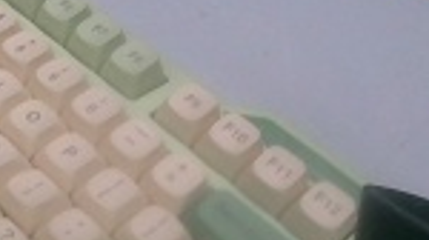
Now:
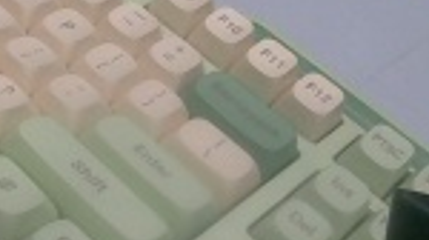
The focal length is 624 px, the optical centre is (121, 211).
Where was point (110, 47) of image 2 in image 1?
[111, 172]
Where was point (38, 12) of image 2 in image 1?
[41, 140]
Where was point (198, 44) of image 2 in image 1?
[204, 154]
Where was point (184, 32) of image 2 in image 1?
[190, 142]
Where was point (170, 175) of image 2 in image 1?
out of view
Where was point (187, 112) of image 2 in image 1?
out of view
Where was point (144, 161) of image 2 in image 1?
out of view
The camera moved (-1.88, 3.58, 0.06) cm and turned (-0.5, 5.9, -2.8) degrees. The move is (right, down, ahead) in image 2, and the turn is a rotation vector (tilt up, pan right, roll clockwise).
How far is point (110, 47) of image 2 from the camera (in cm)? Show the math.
Same point in image 1: (111, 172)
Lens distortion: small
Without the rotation = (111, 172) rotated by (0.5, -5.9, 2.8) degrees = (48, 164)
Parallax in y = 164 - 47 = 117 px
Pixels from centre = 164 - 211 = -47 px
Depth = (focal length * move down - pixels from centre * move ahead) / parallax = (624 * 3.58 - (-47) * 0.06) / 117 = (2233.92 - (-2.82)) / 117 = 2236.74 / 117 = 19.1 cm
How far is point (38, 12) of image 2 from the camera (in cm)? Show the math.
Same point in image 1: (41, 140)
Lens distortion: small
Without the rotation = (41, 140) rotated by (0.5, -5.9, 2.8) degrees = (-22, 128)
Parallax in y = 128 - 12 = 116 px
Pixels from centre = 128 - 211 = -83 px
Depth = (focal length * move down - pixels from centre * move ahead) / parallax = (624 * 3.58 - (-83) * 0.06) / 116 = (2233.92 - (-4.98)) / 116 = 2238.9 / 116 = 19.3 cm
